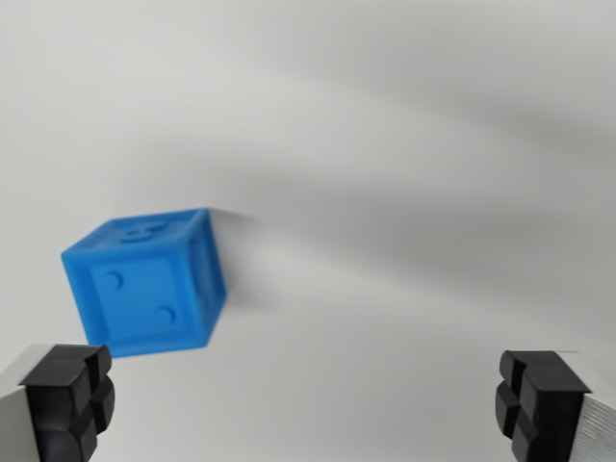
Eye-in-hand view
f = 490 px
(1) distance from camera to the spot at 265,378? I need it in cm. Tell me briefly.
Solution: Estimated at 28.2 centimeters.
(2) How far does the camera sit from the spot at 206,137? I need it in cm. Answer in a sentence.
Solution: The depth is 24.2 centimeters.
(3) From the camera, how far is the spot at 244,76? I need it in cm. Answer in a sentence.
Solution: It's 23.4 centimeters away.
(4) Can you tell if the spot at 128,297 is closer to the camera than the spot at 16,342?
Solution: yes
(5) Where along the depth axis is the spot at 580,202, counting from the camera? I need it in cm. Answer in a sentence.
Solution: The spot at 580,202 sits about 25.1 centimeters away.
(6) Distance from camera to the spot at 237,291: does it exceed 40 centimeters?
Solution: no
